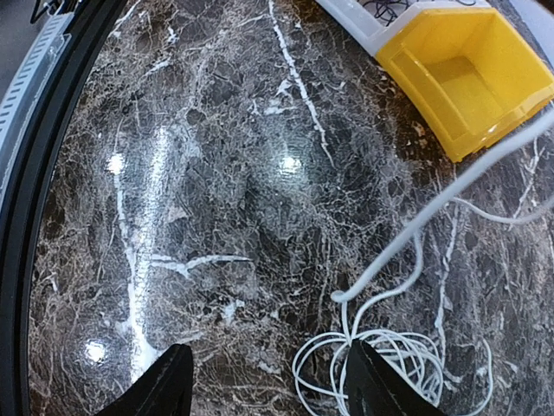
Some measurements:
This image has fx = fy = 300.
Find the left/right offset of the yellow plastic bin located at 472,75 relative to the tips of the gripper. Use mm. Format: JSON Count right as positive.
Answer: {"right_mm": 242}
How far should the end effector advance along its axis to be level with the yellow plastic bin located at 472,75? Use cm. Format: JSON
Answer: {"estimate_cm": 25.4}
